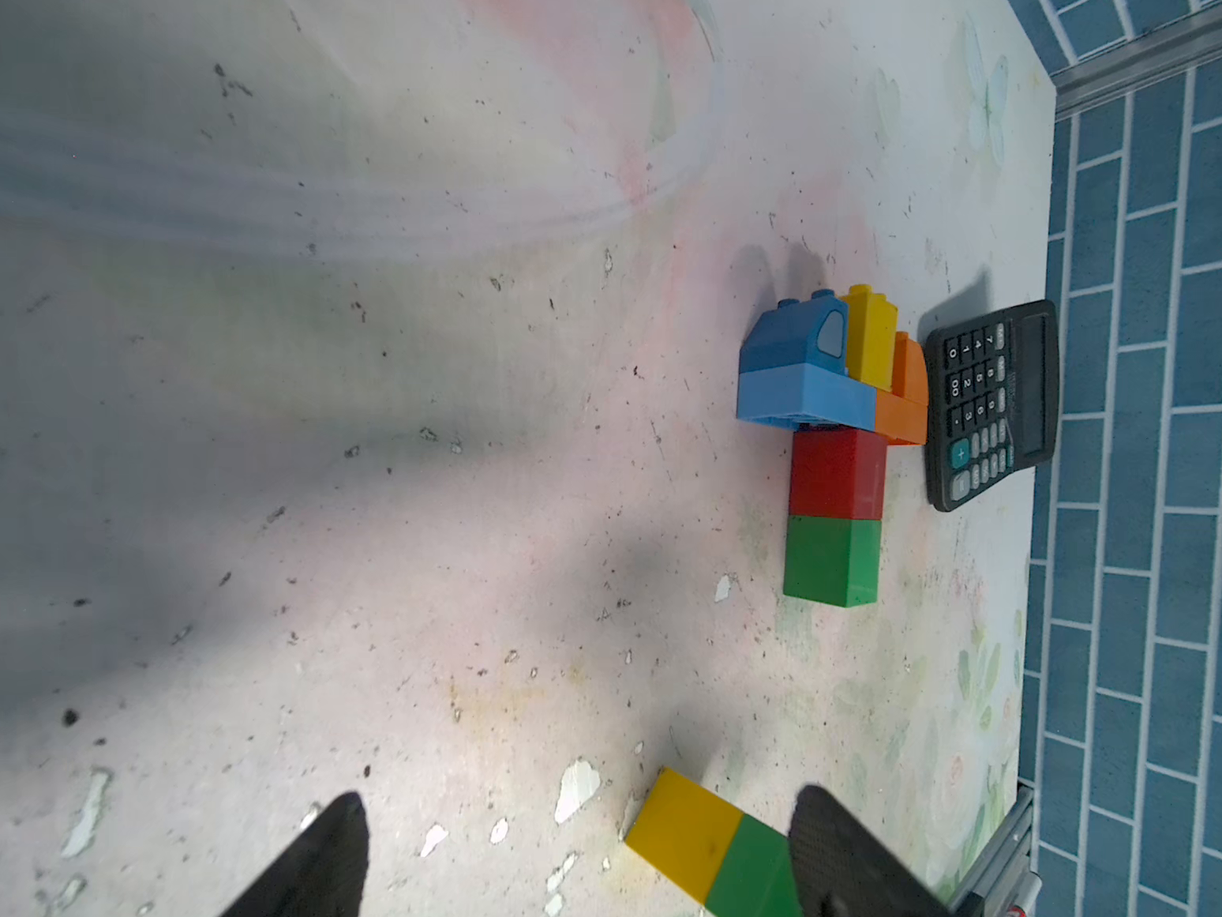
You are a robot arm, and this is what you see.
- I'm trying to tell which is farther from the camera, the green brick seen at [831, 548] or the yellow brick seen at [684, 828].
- the green brick
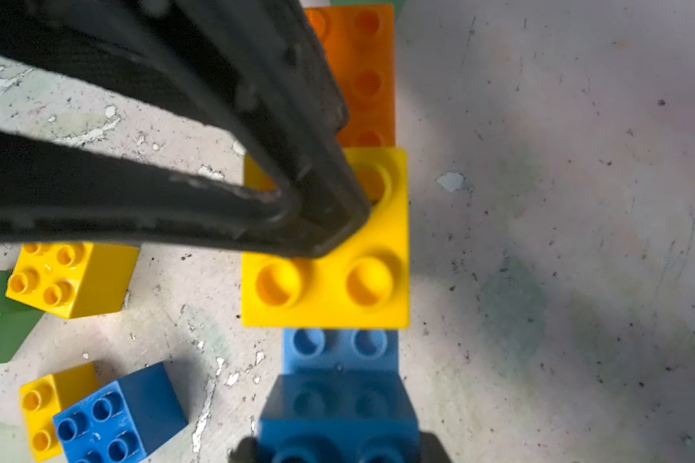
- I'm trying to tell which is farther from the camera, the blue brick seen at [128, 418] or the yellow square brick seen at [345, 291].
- the blue brick
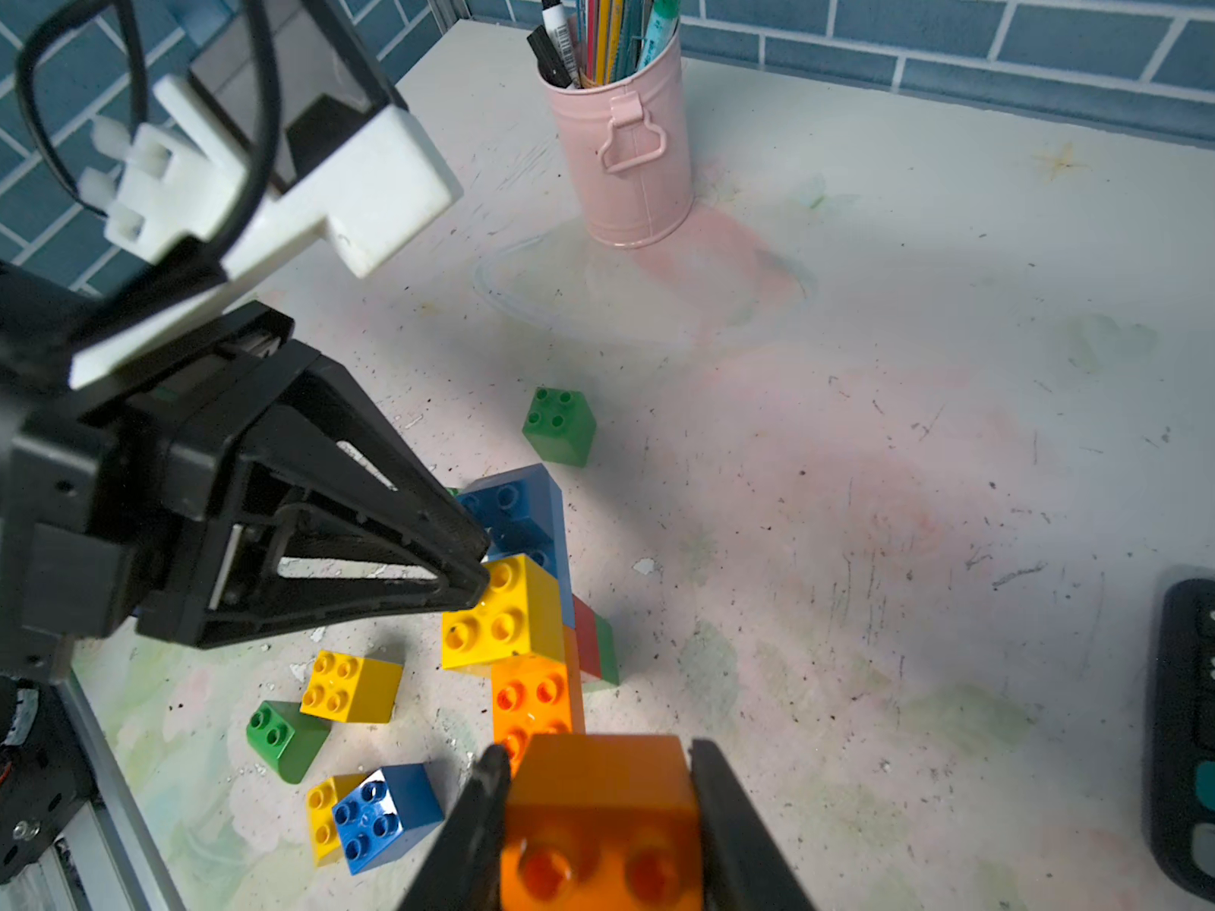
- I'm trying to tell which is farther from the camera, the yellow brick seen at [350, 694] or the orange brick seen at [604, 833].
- the yellow brick
